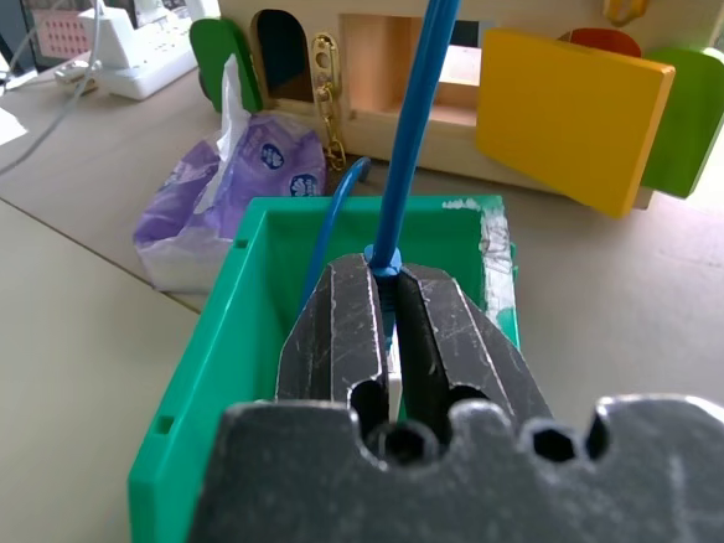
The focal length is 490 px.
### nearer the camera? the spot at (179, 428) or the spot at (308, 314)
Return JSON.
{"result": "spot at (308, 314)"}

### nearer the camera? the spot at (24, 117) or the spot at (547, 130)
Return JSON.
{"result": "spot at (547, 130)"}

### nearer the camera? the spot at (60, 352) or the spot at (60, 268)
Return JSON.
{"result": "spot at (60, 352)"}

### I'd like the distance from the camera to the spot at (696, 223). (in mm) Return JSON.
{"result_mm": 320}

